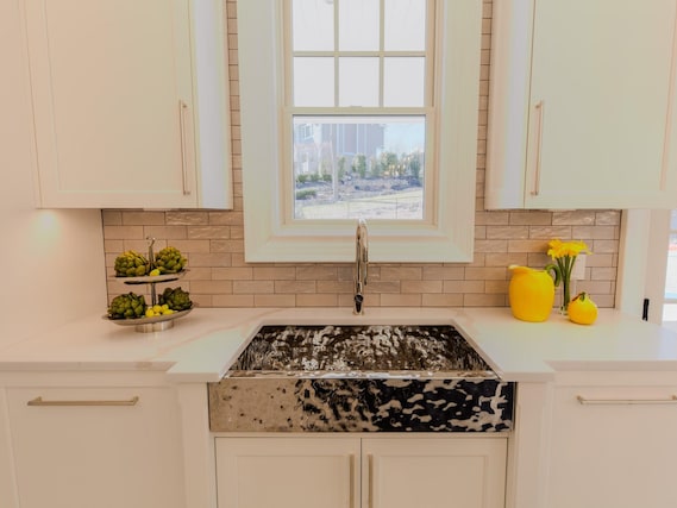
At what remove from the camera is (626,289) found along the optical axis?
1.57 meters

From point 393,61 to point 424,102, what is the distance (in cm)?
21

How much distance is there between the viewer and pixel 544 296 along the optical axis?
4.62ft

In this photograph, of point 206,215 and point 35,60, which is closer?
point 35,60

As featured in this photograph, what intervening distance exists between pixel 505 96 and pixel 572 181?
40 centimetres

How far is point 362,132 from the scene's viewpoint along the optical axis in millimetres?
1599

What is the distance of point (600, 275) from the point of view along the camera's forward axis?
160 cm

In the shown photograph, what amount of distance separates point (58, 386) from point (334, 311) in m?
0.95

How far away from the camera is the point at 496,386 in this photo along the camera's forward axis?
988 millimetres

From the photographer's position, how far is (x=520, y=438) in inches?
38.8

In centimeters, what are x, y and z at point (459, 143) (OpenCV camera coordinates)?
(49, -45, 149)

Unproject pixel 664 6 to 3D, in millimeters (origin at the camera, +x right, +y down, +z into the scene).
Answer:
(1072, -813, 1189)

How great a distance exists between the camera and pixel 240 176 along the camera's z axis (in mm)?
1601

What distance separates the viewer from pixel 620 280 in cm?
157

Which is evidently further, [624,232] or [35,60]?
[624,232]

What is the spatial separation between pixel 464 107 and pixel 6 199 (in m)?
1.62

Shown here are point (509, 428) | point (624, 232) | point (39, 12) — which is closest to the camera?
point (509, 428)

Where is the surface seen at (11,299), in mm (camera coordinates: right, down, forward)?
(-1042, 144, 1234)

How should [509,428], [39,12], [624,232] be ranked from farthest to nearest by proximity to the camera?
[624,232] > [39,12] > [509,428]

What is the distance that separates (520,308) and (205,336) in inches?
46.5

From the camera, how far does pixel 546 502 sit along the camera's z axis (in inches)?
42.7

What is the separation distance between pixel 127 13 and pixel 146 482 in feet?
4.85
